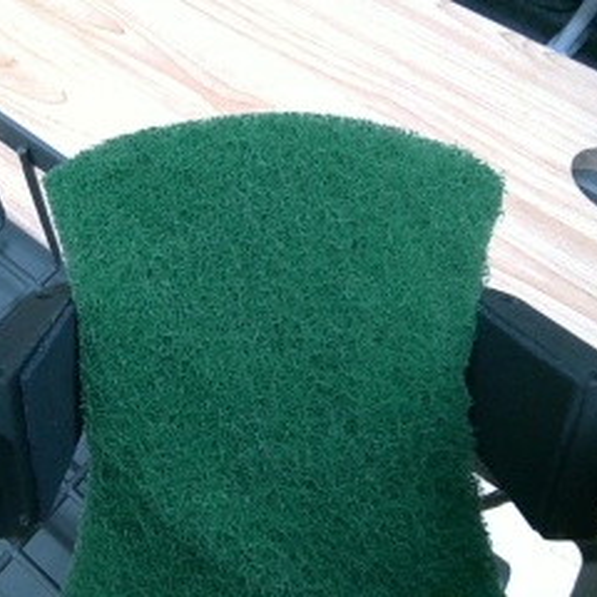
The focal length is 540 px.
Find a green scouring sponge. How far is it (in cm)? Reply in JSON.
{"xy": [282, 361], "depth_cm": 7.5}
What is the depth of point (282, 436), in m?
0.074
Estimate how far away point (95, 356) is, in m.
0.080
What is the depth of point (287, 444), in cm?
7.4
